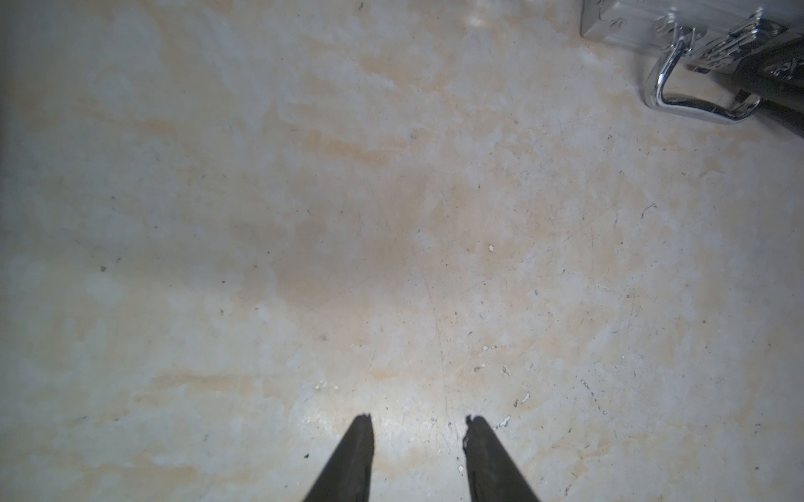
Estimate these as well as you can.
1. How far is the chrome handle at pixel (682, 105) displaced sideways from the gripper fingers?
Right by 20.4 cm.
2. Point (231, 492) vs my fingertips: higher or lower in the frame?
Lower.
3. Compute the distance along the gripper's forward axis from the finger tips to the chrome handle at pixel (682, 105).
16.8 cm.
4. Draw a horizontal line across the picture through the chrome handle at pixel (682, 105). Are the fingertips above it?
No.
